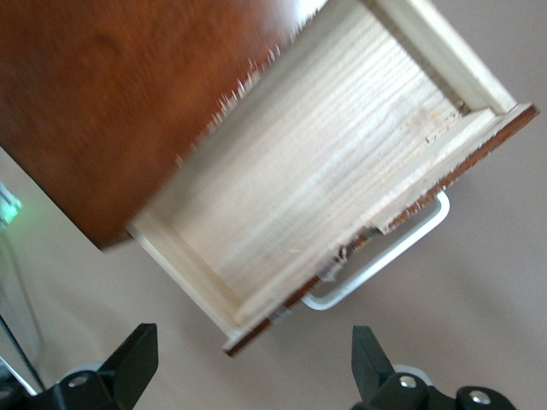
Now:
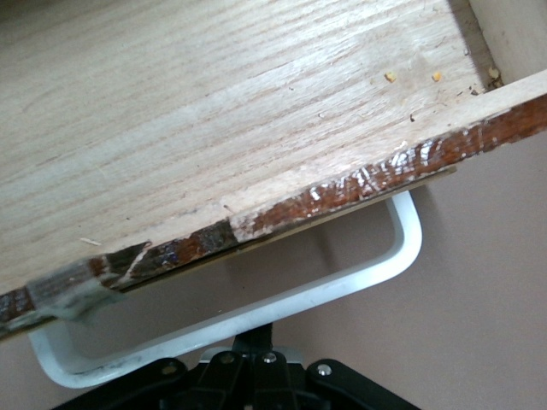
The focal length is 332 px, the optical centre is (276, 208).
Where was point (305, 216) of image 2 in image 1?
[405, 218]
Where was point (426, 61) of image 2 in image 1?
[425, 108]
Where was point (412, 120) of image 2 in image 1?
[427, 140]
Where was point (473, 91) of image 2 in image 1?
[453, 114]
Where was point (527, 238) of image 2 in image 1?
[517, 151]
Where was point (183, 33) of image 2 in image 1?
[298, 139]
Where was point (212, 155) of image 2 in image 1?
[335, 192]
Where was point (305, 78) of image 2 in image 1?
[367, 139]
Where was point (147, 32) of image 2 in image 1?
[280, 145]
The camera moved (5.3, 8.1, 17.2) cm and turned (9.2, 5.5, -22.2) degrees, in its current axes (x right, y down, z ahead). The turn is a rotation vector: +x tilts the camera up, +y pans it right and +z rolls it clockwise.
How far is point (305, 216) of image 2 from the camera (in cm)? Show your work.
In image 1: (405, 218)
Lens distortion: small
Corrected for the turn = (405, 218) rotated by (-9.2, -5.5, 22.2) degrees = (350, 312)
Shift in y = 312 - 216 = 96 px
Pixels from centre = 312 - 208 = 104 px
Depth = (focal length * move down - pixels from centre * move ahead) / shift = (332 * 8.1 - 104 * 17.2) / 96 = (2689.2 - 1788.8) / 96 = 900.4 / 96 = 9.4 cm
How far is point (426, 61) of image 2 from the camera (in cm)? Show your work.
In image 1: (425, 108)
Lens distortion: small
Corrected for the turn = (425, 108) rotated by (-9.2, -5.5, 22.2) degrees = (401, 219)
Shift in y = 219 - 61 = 158 px
Pixels from centre = 219 - 208 = 11 px
Depth = (focal length * move down - pixels from centre * move ahead) / shift = (332 * 8.1 - 11 * 17.2) / 158 = (2689.2 - 189.2) / 158 = 2500 / 158 = 15.8 cm
